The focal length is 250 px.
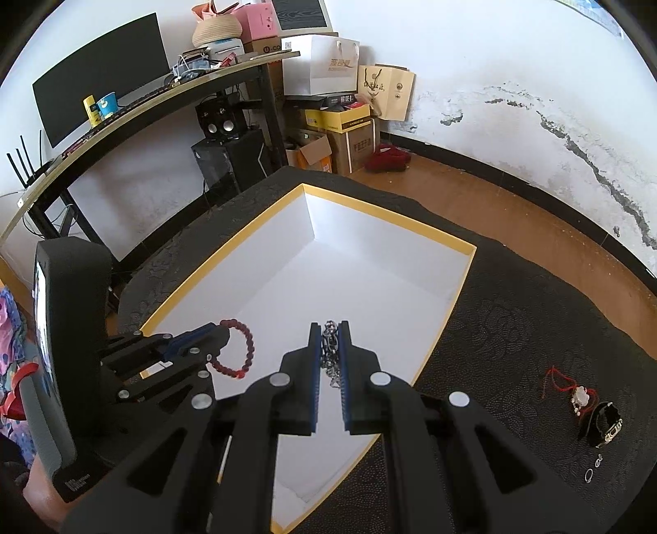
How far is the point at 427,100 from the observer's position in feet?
3.812

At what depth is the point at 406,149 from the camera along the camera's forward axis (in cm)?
150.6

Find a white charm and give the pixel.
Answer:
(575, 394)

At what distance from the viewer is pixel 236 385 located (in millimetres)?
270

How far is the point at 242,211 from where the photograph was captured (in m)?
0.498

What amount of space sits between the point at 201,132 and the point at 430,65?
1.305m

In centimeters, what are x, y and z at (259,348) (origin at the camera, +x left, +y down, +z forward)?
(9.0, 10.0, 30.1)

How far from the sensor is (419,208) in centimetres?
44.7

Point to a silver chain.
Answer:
[331,353]

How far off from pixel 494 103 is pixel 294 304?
1.423m

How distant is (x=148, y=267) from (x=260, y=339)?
33.5 centimetres

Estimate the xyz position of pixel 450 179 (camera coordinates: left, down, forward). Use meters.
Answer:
(-0.695, -0.520, 1.276)

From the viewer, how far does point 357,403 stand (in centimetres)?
7.0

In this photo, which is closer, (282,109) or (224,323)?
(224,323)

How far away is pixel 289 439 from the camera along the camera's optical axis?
0.227 metres

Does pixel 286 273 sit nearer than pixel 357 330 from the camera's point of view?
No

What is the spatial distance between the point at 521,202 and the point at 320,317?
4.701 ft

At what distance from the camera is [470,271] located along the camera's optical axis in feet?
1.117

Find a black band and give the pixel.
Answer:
(602, 423)
